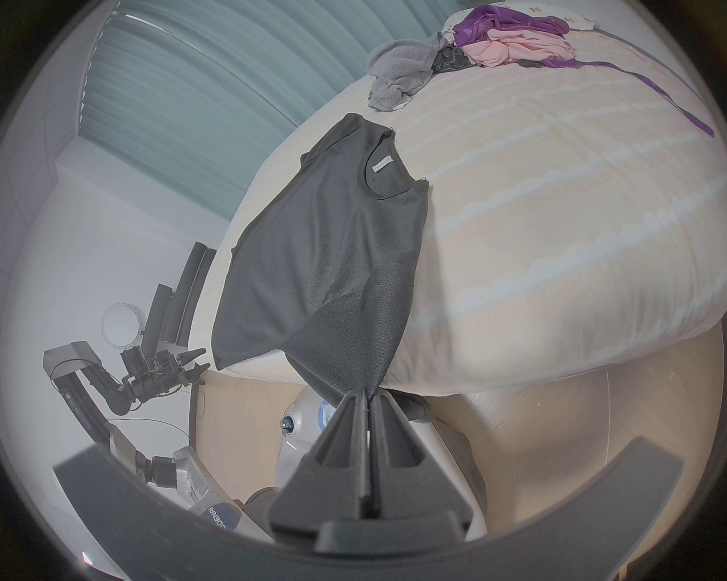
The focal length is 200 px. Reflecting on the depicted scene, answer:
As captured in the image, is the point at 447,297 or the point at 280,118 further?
the point at 280,118

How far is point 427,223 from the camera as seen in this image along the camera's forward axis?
0.593 feet

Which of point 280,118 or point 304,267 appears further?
point 280,118

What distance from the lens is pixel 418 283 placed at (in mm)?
165

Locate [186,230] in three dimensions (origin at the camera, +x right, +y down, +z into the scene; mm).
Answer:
(-2128, -716, 1807)

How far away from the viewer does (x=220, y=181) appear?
1689 millimetres

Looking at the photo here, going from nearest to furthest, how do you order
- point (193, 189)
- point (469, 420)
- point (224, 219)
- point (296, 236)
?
point (296, 236) < point (469, 420) < point (193, 189) < point (224, 219)

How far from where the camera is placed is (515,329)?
0.363 feet

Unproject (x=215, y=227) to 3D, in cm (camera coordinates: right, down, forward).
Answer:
(-192.4, -81.9, 212.3)

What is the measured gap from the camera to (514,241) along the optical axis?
0.125 meters

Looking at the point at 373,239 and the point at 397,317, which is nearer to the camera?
the point at 397,317

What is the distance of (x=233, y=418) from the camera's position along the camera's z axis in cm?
111.2

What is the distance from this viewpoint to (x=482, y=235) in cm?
14.3

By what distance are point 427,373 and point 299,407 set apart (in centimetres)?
39.7

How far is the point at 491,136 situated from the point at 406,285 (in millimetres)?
215

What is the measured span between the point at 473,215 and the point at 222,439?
201.1cm

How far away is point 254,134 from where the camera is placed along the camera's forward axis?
1.289 meters

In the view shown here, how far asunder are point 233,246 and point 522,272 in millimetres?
832

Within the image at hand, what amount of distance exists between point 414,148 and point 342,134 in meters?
0.226

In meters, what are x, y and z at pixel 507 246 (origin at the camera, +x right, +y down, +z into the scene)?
(0.110, -0.033, 0.127)

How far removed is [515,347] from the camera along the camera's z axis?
109mm

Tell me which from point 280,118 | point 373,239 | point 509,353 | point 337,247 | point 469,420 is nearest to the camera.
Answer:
point 509,353
